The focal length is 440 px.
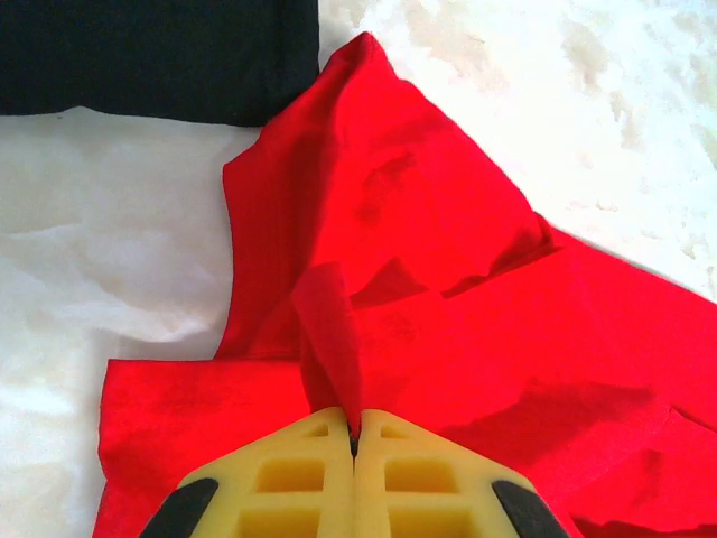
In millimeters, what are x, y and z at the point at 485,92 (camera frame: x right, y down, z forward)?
(74, -99, 241)

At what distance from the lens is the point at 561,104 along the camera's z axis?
0.260 metres

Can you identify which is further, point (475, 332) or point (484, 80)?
point (484, 80)

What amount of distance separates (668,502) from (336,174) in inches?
9.60

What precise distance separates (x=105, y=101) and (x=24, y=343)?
0.089m

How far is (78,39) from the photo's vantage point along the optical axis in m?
0.139

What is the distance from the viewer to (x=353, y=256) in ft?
0.607

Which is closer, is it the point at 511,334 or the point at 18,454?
the point at 18,454

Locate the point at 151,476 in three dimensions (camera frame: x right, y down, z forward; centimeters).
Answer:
(-6.7, 6.8, 14.6)

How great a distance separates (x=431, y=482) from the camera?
7.3 centimetres

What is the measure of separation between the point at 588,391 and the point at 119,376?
21.4 cm

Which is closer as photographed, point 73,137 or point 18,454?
point 18,454

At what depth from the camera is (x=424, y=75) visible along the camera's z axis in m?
0.228

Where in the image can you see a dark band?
(147, 57)

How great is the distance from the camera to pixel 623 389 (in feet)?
0.745

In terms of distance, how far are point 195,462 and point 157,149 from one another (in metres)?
0.119

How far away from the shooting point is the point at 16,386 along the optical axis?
0.481ft

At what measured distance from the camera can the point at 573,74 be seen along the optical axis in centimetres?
26.8
